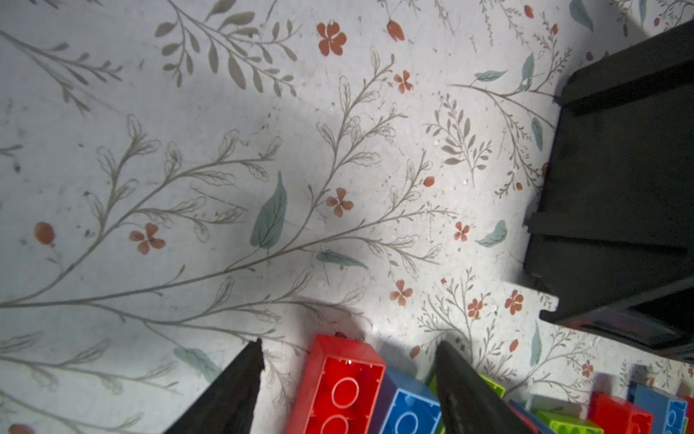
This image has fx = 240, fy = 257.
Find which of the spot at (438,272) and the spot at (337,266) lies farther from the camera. The spot at (438,272), it's more distant.
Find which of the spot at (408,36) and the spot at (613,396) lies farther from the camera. The spot at (613,396), it's more distant.
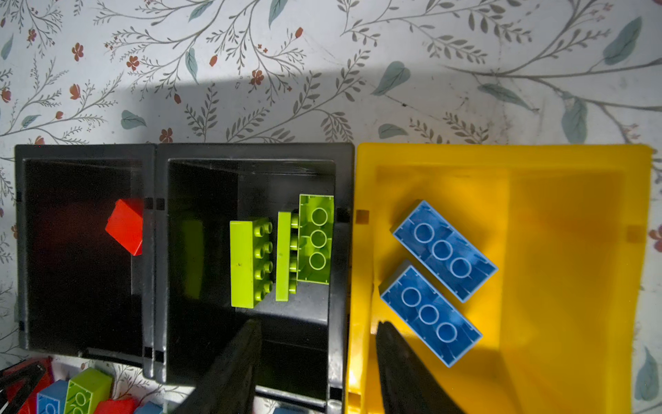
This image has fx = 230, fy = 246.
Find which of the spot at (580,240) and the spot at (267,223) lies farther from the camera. The spot at (267,223), it's more distant.
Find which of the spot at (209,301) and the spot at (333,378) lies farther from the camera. The spot at (209,301), it's more distant.
